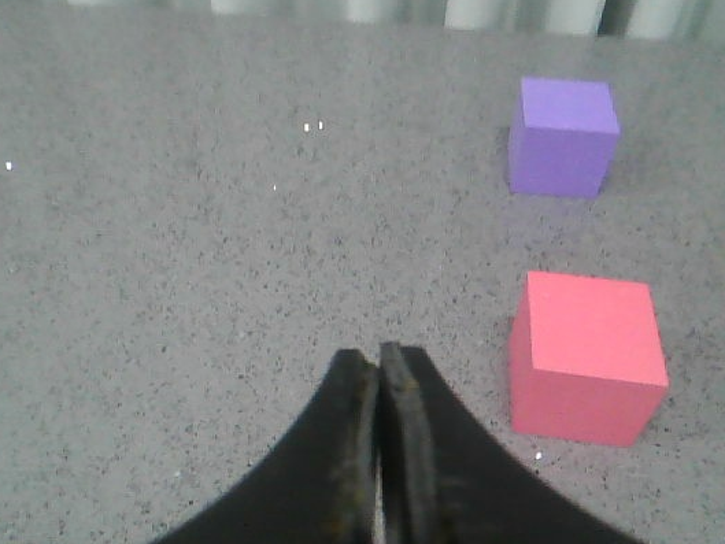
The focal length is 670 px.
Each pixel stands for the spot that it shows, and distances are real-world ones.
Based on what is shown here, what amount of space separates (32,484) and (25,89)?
0.36 m

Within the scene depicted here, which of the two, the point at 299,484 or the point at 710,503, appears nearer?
the point at 299,484

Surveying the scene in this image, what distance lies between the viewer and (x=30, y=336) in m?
0.39

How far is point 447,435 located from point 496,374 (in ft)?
0.98

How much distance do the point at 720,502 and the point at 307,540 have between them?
13.02 inches

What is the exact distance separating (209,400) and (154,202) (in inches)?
6.63

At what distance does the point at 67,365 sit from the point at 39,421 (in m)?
0.03

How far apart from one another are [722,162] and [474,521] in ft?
1.71

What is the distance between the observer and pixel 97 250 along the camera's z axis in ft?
1.44

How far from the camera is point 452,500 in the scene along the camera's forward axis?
0.234 ft

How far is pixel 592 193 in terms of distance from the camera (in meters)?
0.47

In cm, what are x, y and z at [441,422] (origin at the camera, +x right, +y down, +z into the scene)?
(1.1, 2.0, 9.1)

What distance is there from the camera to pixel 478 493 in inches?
2.88

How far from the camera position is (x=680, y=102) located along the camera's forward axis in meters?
0.56

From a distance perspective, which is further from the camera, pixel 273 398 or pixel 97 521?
pixel 273 398

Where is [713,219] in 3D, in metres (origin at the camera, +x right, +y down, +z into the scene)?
(0.242, -0.036, 0.462)

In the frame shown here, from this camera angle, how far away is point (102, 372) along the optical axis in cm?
37.6

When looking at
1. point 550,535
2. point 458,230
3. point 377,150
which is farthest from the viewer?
point 377,150

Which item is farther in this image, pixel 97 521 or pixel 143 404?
pixel 143 404

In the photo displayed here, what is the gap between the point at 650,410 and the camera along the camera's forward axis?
1.047 feet

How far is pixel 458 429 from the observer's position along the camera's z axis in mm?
89

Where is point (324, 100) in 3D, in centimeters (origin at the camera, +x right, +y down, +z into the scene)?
(-3.2, -14.3, 55.5)

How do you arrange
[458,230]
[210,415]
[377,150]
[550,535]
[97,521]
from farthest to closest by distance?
[377,150] > [458,230] > [210,415] > [97,521] > [550,535]
